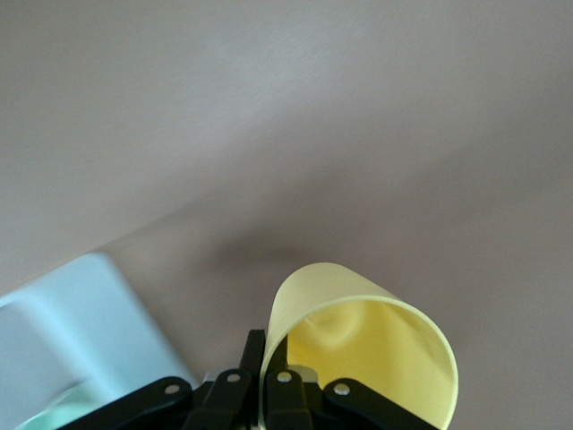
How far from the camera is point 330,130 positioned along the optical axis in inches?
11.28

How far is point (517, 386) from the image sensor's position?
379mm

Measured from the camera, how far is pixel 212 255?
31.2 centimetres

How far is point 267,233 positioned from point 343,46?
16.5cm

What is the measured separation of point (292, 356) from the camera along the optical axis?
0.677 feet

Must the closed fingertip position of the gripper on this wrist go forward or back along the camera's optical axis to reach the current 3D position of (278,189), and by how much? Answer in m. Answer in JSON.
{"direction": "forward", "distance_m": 0.134}

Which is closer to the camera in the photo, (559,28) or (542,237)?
(559,28)

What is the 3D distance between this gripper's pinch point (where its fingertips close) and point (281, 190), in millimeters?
160

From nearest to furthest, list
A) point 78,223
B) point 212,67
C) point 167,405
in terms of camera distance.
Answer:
1. point 167,405
2. point 212,67
3. point 78,223

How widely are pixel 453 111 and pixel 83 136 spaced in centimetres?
30.4

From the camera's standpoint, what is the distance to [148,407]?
10.0 centimetres

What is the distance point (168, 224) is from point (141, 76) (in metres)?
0.121

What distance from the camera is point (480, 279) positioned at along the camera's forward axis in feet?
1.108

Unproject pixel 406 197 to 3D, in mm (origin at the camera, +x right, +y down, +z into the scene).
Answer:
(103, -19, 306)

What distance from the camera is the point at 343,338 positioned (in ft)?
0.722

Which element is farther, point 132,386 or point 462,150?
point 132,386

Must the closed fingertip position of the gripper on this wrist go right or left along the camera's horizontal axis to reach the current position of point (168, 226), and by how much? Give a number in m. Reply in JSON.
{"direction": "left", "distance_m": 0.095}

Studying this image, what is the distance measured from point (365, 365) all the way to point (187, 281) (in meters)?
0.185

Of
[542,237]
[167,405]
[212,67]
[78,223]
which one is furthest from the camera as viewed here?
[542,237]

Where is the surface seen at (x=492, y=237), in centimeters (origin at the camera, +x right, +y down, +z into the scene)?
(19.2, 1.8, 32.5)

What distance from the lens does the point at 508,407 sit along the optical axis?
0.387 m

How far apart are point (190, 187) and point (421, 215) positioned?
20.5 cm

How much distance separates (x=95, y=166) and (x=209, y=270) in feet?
0.425

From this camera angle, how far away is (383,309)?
201 mm

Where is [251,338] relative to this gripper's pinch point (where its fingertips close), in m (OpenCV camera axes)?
(-0.006, -0.010, -0.013)

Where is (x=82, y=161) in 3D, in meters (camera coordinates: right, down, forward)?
(-0.169, -0.047, 0.282)

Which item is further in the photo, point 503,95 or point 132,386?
point 132,386
